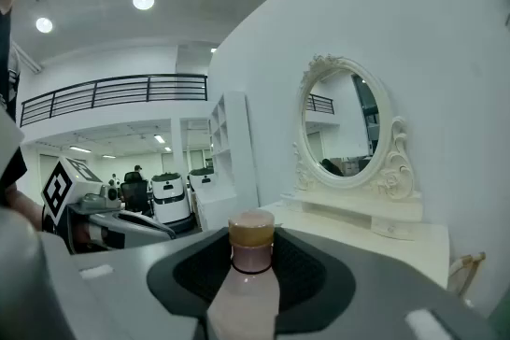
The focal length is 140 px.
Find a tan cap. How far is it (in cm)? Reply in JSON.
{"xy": [252, 228], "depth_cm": 8.1}
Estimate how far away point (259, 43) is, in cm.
114.7
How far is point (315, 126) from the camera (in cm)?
78.6
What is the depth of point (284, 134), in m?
1.041
